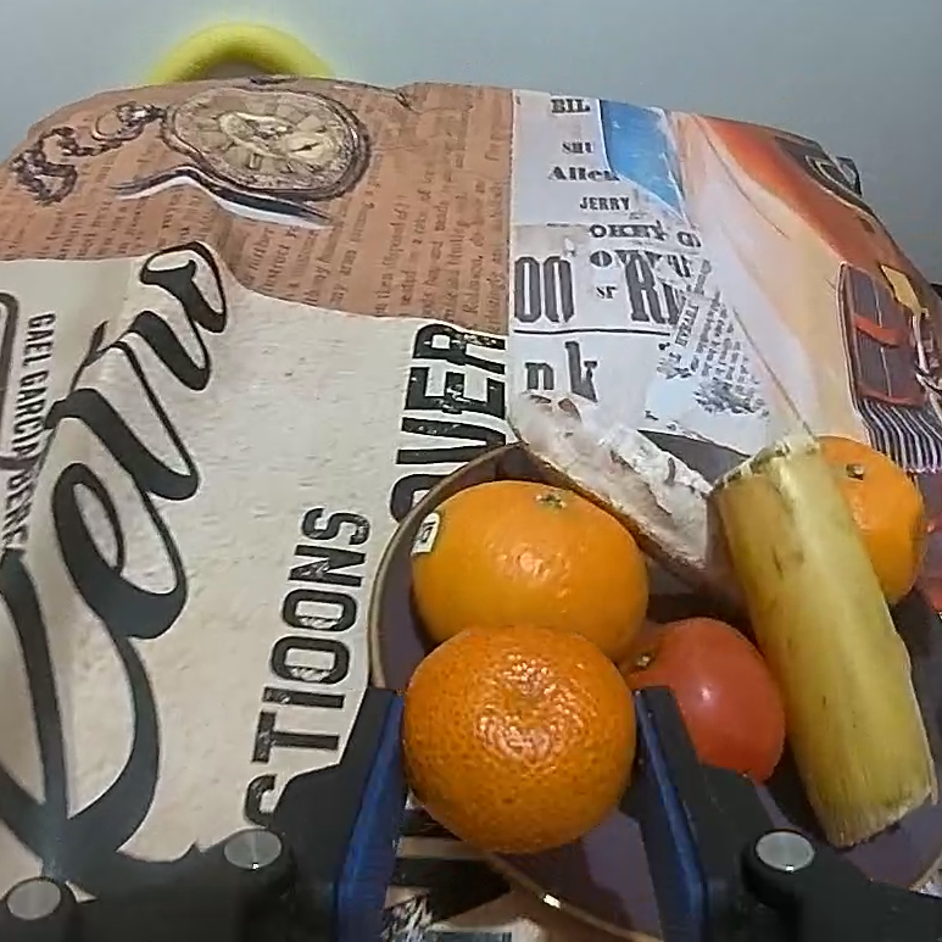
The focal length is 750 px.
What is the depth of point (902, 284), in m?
0.439
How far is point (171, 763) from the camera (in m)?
0.176
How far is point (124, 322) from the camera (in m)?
0.255
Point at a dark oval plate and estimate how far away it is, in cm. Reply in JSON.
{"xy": [592, 880], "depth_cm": 16.1}
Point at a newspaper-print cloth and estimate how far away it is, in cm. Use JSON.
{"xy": [98, 467], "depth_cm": 21.5}
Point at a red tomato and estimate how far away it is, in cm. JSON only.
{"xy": [707, 665], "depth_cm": 17.4}
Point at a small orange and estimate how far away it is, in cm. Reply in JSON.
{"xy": [518, 731], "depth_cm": 10.1}
